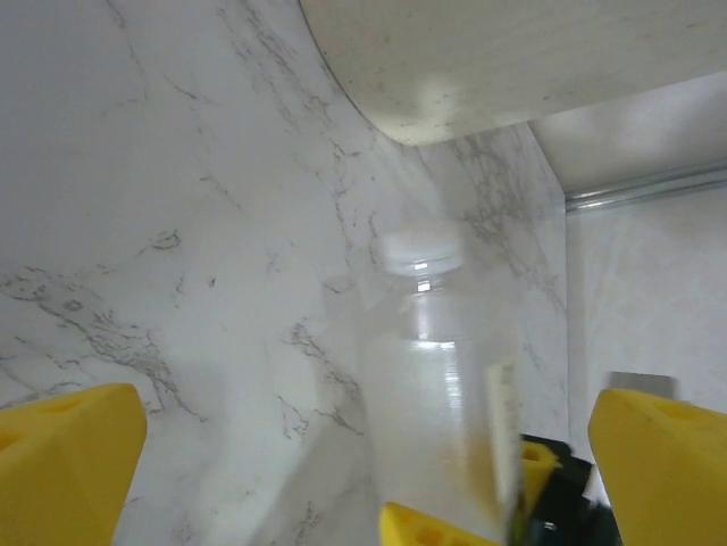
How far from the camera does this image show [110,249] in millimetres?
168

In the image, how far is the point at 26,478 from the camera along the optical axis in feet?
0.20

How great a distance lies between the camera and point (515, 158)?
585 millimetres

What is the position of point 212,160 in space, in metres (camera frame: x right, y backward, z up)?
(-0.070, -0.210, 0.052)

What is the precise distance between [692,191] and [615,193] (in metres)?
0.11

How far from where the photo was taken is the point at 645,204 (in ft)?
2.48

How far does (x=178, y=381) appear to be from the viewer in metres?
0.18

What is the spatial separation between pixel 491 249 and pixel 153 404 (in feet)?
1.26

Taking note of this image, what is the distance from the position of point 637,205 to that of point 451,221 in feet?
1.76

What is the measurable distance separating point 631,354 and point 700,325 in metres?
0.10

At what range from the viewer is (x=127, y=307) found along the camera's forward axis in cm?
17.1

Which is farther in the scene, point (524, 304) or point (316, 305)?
point (524, 304)

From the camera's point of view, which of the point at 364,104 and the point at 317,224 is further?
the point at 364,104

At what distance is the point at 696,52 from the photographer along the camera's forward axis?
0.22m

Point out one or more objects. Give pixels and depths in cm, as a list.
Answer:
- bin [511, 57]: 24.2 cm

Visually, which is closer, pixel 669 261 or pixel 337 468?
pixel 337 468

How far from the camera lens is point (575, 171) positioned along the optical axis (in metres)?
0.75

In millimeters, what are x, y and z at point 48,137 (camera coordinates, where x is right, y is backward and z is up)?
(-111, -156, 47)
